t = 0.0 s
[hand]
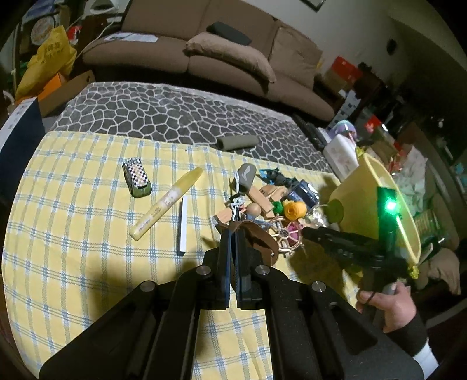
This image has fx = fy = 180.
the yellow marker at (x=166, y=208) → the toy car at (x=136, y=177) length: 5.7 cm.
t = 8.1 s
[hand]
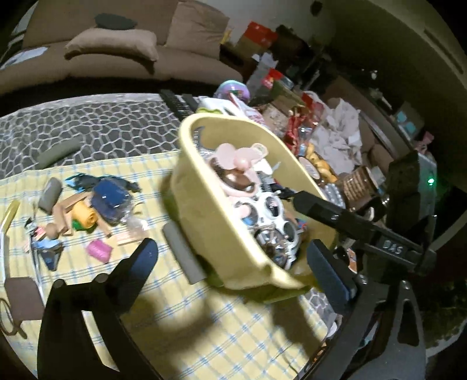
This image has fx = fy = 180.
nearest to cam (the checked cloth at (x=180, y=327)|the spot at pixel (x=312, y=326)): The checked cloth at (x=180, y=327).
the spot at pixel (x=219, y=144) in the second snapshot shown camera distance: 30.9 cm.
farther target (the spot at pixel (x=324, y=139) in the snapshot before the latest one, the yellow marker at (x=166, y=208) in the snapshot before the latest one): The spot at pixel (x=324, y=139) in the snapshot before the latest one.
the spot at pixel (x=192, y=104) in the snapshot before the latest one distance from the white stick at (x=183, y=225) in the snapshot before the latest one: 31.6 cm.
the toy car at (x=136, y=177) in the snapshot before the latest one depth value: 20.8 cm.
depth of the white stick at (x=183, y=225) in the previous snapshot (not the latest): 21.7 cm.
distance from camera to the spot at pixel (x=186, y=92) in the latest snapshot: 105.6 cm.
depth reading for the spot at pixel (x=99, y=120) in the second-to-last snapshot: 25.7 cm.
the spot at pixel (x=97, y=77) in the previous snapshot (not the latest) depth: 62.6 cm.
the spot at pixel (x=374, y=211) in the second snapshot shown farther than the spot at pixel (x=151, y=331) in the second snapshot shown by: 30.9 cm.
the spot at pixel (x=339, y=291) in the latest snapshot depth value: 6.3 cm.
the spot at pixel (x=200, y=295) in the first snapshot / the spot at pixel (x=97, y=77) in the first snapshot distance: 110.4 cm.
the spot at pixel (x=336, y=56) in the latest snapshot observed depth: 207.1 cm.
